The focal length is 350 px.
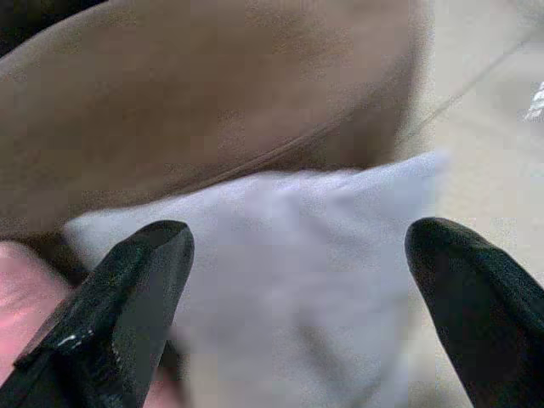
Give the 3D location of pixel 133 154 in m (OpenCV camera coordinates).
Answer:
(-0.125, -0.045, 0.306)

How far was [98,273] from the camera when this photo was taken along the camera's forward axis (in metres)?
0.068

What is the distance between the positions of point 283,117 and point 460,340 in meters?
0.270

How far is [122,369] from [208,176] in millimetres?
254

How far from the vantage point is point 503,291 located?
0.065 meters

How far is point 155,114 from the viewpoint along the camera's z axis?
1.035 ft

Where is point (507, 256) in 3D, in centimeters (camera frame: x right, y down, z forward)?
(5.0, 1.1, 7.4)

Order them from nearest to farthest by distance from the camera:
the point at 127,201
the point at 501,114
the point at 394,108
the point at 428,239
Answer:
the point at 428,239 → the point at 127,201 → the point at 394,108 → the point at 501,114

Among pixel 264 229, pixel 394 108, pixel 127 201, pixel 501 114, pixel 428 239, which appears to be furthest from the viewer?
pixel 501 114

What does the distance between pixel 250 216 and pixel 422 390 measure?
424 millimetres

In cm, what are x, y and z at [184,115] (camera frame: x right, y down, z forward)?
(-8.1, -8.1, 31.3)

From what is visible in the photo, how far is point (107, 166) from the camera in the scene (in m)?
0.306

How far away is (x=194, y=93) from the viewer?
0.321 metres

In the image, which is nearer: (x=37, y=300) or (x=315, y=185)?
(x=315, y=185)

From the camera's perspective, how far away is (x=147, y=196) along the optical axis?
0.995 ft

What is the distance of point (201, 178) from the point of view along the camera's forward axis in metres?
0.307

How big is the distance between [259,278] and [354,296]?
65 millimetres

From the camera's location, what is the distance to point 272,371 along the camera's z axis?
0.276m

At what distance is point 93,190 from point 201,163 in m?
0.098

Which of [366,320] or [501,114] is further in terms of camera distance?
[501,114]

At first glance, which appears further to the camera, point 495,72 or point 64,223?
point 495,72

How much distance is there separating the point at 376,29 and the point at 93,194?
1.071 ft

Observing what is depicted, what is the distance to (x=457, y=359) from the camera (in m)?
0.078
